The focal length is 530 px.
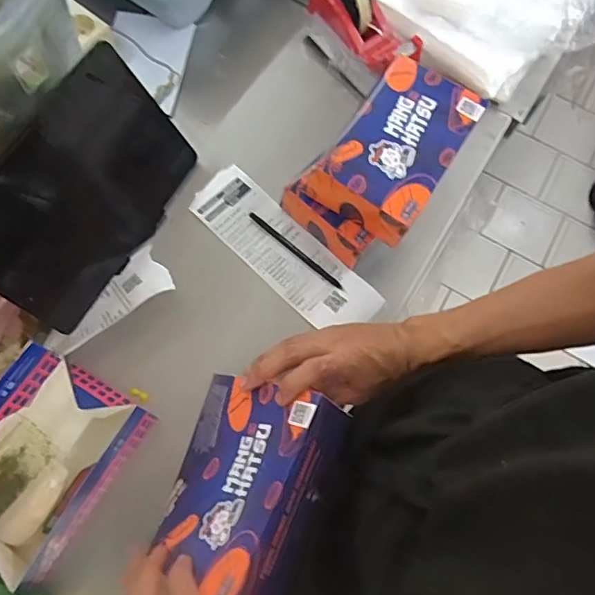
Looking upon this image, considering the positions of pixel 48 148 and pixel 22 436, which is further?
pixel 48 148

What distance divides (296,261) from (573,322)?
0.954 ft

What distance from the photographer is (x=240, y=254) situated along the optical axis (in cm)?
60.6

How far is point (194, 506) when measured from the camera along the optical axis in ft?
1.543

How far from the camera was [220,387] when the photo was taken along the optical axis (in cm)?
52.5

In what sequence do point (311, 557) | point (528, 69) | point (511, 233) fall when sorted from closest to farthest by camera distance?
point (311, 557), point (528, 69), point (511, 233)

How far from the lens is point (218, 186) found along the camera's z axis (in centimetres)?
62.9

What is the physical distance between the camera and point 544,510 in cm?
25.1

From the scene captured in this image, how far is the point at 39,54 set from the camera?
18.52 inches

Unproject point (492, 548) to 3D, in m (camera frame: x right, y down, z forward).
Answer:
(0.100, 0.129, 0.273)

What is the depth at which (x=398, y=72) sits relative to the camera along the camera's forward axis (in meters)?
0.556

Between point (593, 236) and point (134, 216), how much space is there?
1.421m

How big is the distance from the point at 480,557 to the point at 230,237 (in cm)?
42.7

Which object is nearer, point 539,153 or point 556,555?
point 556,555

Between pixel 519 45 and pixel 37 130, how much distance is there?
63.8 cm

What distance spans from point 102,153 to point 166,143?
3.50 inches

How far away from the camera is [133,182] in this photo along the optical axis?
2.472 ft

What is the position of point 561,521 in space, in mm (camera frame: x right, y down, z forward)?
(120, 102, 240)

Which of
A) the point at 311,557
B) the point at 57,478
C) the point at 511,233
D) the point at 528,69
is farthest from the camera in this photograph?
the point at 511,233

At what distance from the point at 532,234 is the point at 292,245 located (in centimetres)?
122.6

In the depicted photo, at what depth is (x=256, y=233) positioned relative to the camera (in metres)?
0.613

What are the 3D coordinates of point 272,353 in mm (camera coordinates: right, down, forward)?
(-22, 51, 484)

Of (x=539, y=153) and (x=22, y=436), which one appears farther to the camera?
(x=539, y=153)
